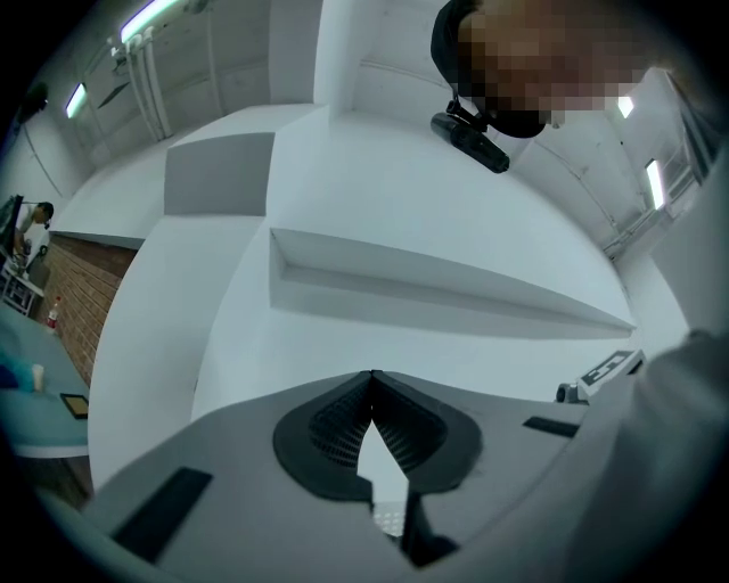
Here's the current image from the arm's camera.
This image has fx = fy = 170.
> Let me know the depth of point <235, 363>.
About 10.8 inches.
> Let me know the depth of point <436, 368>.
About 17.0 inches.
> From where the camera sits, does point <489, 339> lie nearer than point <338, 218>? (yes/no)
No.
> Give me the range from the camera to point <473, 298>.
About 22.0 inches.
